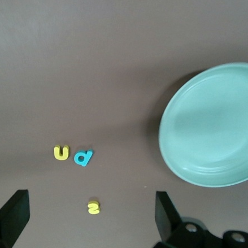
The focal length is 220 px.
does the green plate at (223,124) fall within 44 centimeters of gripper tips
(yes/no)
Yes
